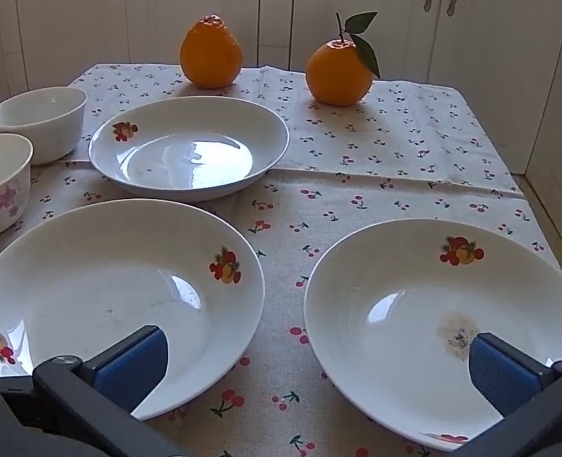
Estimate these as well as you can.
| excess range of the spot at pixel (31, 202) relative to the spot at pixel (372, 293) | 8.0 cm. |
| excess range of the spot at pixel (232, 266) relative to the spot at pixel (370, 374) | 4.3 cm. |
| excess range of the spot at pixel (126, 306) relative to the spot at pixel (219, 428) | 5.9 cm. |
